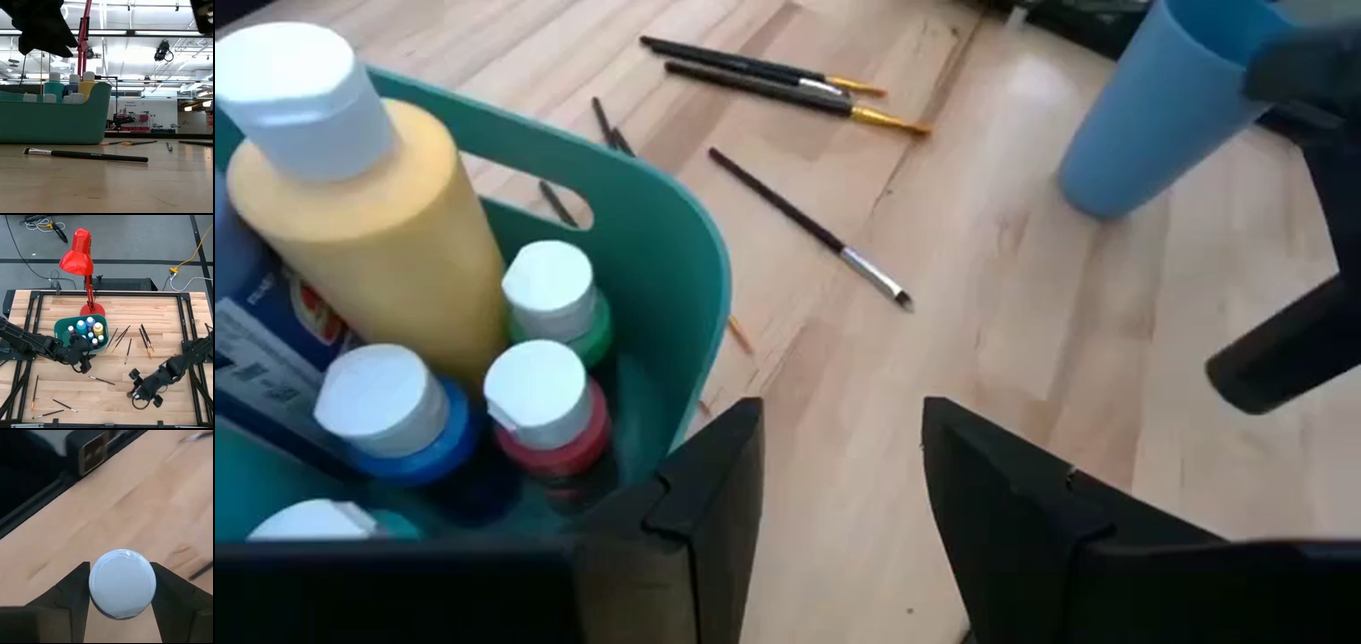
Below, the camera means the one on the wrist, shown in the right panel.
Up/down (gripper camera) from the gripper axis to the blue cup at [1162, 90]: up
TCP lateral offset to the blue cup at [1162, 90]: 19 cm right
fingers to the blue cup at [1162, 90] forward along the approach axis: 23 cm
